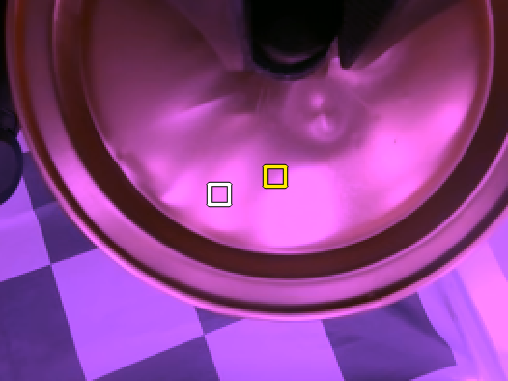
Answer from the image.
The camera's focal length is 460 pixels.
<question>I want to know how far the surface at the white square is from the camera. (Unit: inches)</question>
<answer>Around 6.0 inches.</answer>
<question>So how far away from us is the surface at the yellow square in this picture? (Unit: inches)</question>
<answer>Depth: 6.0 inches.</answer>
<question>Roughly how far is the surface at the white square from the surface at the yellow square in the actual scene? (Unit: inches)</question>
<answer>0.8 inches</answer>
